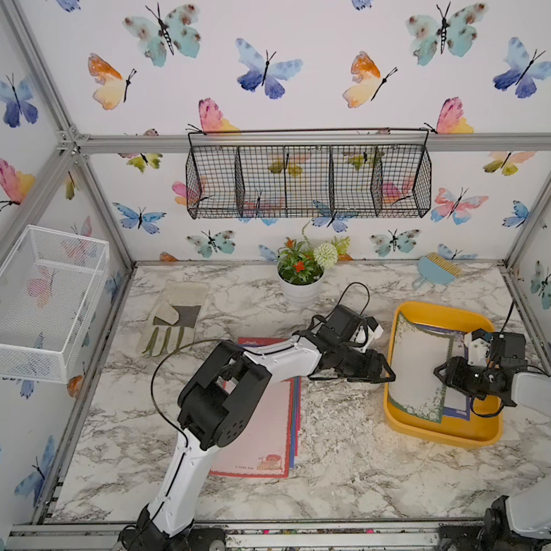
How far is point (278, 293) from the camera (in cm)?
113.8
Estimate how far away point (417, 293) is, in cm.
116.5
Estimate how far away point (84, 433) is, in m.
0.90
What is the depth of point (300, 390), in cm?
96.6
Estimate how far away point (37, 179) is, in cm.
85.0
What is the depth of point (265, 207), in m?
1.12
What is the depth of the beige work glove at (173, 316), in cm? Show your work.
Endpoints: (151, 309), (195, 324)
Physical span: about 13.4 cm
Span in pixels = sqrt((195 - 151)^2 + (324 - 309)^2) = 46 px
Focal length: about 400 px
Depth = focal length * physical span / span in pixels = 400 * 13.4 / 46 = 116.5 cm
